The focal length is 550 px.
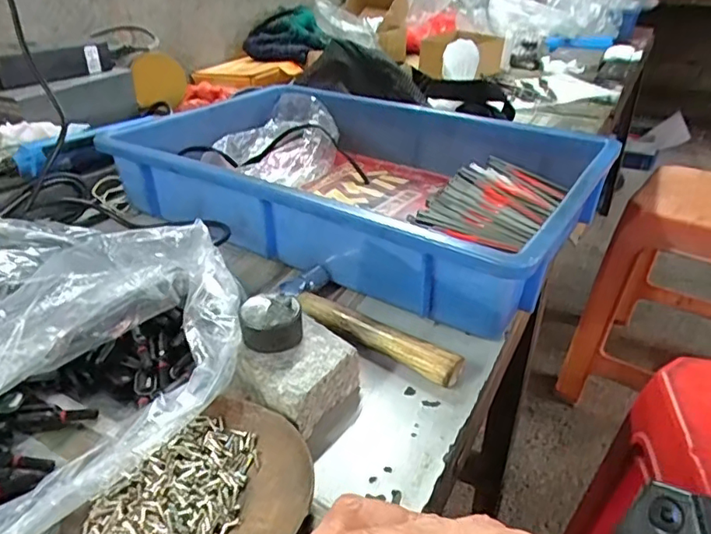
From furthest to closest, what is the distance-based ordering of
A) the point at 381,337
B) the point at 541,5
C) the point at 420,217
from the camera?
the point at 541,5
the point at 420,217
the point at 381,337

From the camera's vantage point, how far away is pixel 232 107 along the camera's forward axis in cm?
66.1

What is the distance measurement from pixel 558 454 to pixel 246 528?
3.373ft

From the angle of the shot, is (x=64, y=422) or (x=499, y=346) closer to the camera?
(x=64, y=422)

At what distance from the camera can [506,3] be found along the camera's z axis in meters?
1.375

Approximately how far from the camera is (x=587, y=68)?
1186 mm

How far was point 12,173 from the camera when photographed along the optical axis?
0.549m

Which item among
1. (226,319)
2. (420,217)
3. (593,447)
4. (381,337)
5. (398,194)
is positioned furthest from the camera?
(593,447)

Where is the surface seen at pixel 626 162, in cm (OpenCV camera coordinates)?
(117.4, -45.3, 240.1)

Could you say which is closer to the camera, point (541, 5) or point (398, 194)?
point (398, 194)

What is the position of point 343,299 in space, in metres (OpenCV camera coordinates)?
(-0.010, 0.026, 0.452)

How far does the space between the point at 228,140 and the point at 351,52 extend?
8.77 inches

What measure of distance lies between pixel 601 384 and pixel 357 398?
1.093 m

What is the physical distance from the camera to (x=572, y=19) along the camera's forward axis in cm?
135.8

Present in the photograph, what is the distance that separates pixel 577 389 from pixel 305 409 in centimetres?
111.2

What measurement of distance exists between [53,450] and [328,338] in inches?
6.57

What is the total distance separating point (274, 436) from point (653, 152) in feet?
8.992

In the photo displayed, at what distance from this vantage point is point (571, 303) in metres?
1.673

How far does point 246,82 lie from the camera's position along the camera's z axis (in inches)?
33.12

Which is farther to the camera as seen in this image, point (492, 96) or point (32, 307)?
point (492, 96)

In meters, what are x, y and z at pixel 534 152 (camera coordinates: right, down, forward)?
(0.186, -0.119, 0.576)

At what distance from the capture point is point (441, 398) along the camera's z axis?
1.135ft

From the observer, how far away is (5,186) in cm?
55.0
